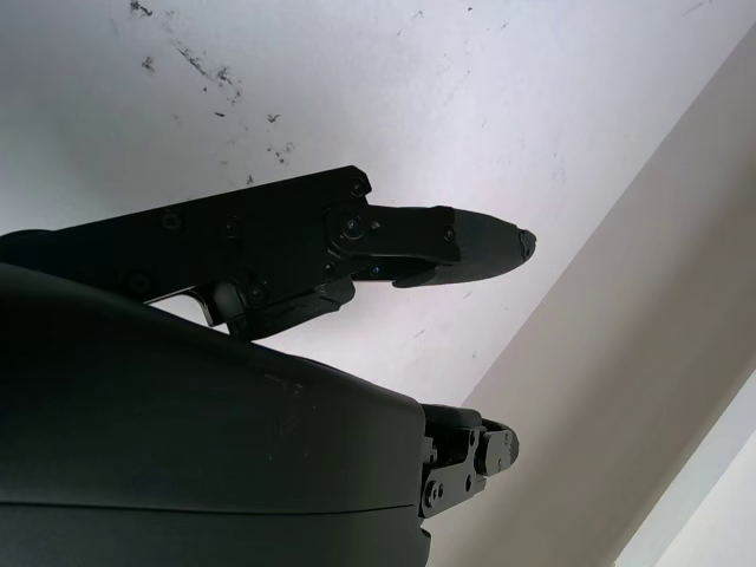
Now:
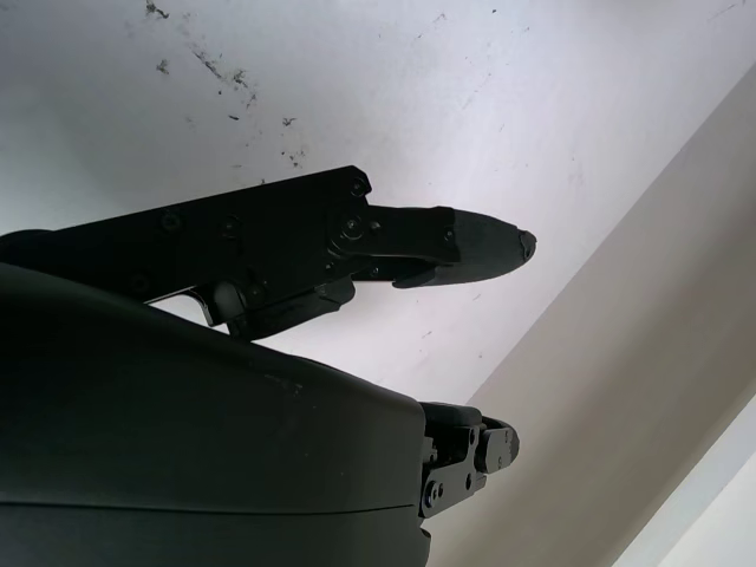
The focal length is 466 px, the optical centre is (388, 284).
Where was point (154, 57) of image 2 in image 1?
[139, 54]
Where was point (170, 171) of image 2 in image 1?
[158, 168]
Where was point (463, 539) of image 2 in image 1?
[466, 542]
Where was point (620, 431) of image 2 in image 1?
[617, 425]
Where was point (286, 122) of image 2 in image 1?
[271, 118]
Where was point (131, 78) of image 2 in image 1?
[117, 75]
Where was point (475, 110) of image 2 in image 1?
[456, 107]
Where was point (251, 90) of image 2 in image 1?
[235, 87]
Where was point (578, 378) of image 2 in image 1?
[572, 374]
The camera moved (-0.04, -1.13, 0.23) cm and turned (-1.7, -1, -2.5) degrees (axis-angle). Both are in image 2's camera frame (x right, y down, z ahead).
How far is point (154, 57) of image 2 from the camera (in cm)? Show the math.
Same point in image 1: (139, 54)
Lens distortion: small
Corrected for the turn = (139, 54) rotated by (1.7, 1, 2.5) degrees = (156, 28)
Parallax in y = 28 - 57 = -29 px
Pixels from centre = 28 - 284 = -256 px
Depth = (focal length * move down - pixels from centre * move ahead) / parallax = (466 * (-1.13) - (-256) * 0.23) / (-29) = (-526.58 - (-58.88)) / (-29) = -467.7 / (-29) = 16.1 cm
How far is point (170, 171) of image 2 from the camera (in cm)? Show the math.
Same point in image 1: (158, 168)
Lens distortion: small
Corrected for the turn = (158, 168) rotated by (1.7, 1, 2.5) degrees = (172, 144)
Parallax in y = 144 - 171 = -27 px
Pixels from centre = 144 - 284 = -140 px
Depth = (focal length * move down - pixels from centre * move ahead) / parallax = (466 * (-1.13) - (-140) * 0.23) / (-27) = (-526.58 - (-32.2)) / (-27) = -494.38 / (-27) = 18.3 cm
